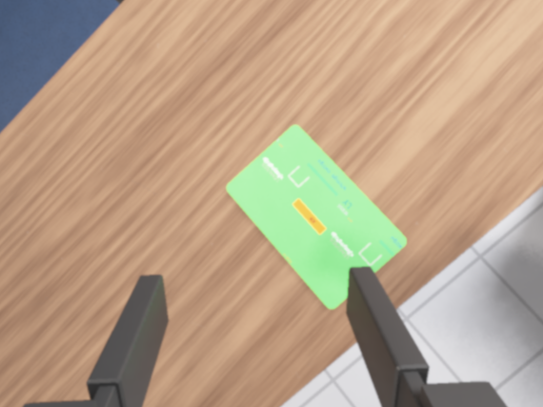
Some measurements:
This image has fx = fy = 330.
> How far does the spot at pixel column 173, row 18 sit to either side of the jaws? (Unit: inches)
1.9 inches to the left
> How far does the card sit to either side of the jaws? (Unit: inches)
1.3 inches to the right
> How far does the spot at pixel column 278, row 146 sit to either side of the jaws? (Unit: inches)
0.5 inches to the right
